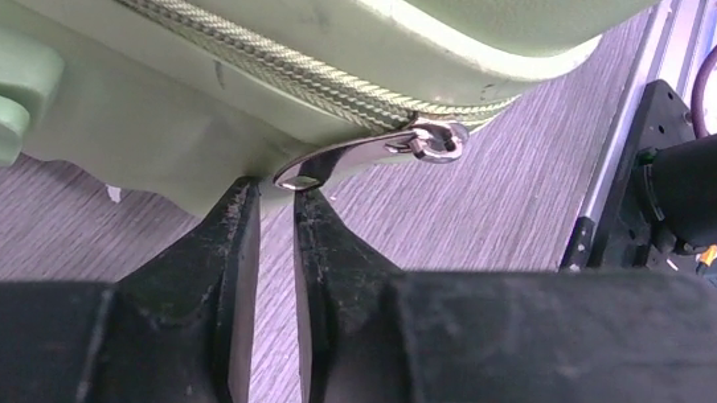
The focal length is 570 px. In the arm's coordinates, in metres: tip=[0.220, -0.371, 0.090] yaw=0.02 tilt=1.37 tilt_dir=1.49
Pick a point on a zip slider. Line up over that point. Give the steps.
Zip slider: pixel (430, 140)
Where the gripper would land: (274, 193)
Offset right in the image ≈ 0.001 m
Offset up in the image ≈ -0.008 m (as if seen from straight overhead; perspective puts the point's pixel above the landing spot)
Image right, in the arm's axes = (cos(yaw), sin(yaw)) = (cos(0.02), sin(0.02)) = (1.000, 0.020)
Image up, in the arm's axes = (-sin(yaw), cos(yaw)) = (-0.020, 1.000)
Move = offset right × image right + offset up × image up = 0.001 × (1.000, 0.020) + (-0.008) × (-0.020, 1.000) = (0.001, -0.008) m
Goal = tip + move = (0.220, -0.371) + (0.001, -0.008) = (0.221, -0.379) m
Length of the move = √(0.001² + (-0.008)²) = 0.008 m
Already lined up (within 0.02 m)? 0.008 < 0.02, so yes
